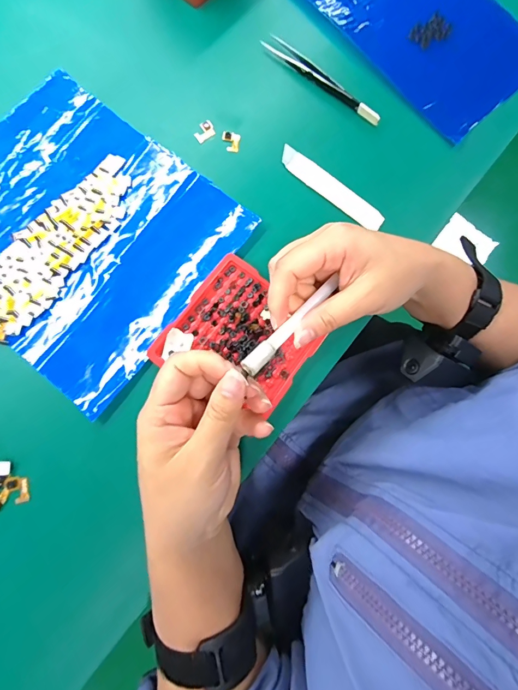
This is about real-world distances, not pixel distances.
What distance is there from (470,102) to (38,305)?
40.4 cm

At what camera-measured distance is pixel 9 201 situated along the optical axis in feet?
1.00

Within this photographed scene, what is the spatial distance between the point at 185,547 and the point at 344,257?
7.55 inches

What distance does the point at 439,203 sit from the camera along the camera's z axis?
299mm

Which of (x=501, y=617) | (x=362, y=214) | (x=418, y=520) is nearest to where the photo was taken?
(x=501, y=617)

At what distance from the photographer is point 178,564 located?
0.24 metres

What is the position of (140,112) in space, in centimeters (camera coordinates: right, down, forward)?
(-10.1, -20.3, 30.6)

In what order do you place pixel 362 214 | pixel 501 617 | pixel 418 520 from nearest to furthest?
pixel 501 617 → pixel 418 520 → pixel 362 214

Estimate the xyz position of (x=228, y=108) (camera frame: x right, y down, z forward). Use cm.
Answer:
(-2.6, -20.9, 30.6)

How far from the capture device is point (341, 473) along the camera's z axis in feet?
0.96

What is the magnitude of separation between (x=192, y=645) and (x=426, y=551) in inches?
5.74

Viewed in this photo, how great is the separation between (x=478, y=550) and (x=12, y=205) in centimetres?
39.3

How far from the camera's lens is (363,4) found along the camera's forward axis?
0.31 metres

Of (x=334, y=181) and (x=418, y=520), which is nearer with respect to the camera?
(x=418, y=520)

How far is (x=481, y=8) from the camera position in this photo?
302 millimetres

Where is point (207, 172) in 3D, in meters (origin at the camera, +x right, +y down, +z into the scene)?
(-0.042, -0.147, 0.301)

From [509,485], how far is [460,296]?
127 millimetres

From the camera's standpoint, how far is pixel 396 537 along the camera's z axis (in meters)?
0.22

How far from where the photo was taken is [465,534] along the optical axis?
0.20m

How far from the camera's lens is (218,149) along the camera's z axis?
30.3cm

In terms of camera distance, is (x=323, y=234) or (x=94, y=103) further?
(x=94, y=103)

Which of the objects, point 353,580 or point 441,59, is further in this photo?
point 441,59

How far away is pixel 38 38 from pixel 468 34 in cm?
39.9
